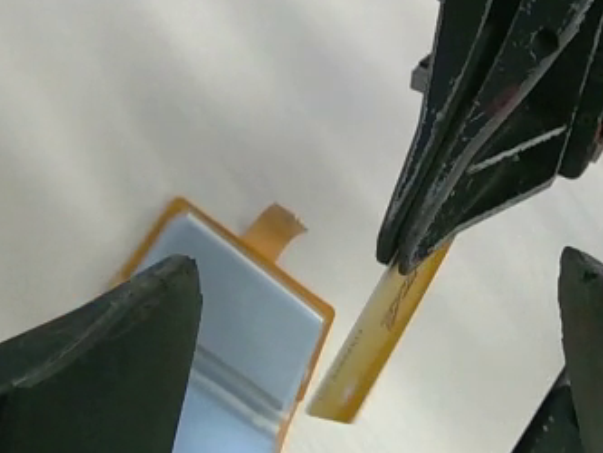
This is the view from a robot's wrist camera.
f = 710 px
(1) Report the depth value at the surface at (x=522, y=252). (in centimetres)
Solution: around 52.1 centimetres
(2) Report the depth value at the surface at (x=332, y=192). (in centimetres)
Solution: around 43.0 centimetres
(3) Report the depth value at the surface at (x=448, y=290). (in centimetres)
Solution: around 45.2 centimetres
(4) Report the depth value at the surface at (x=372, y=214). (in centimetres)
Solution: around 44.3 centimetres
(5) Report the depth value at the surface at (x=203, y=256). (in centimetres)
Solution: around 34.8 centimetres
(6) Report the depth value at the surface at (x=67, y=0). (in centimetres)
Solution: around 38.1 centimetres
